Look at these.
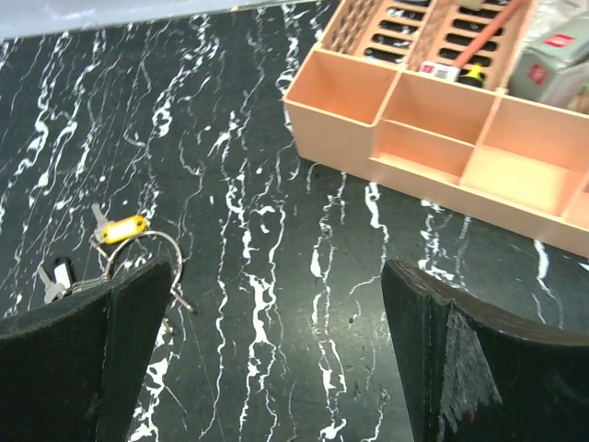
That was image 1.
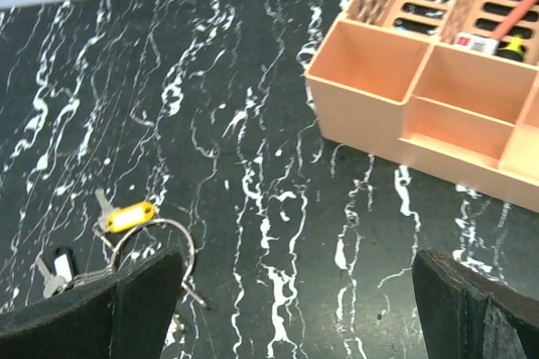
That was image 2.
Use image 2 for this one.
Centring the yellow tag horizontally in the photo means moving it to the right.
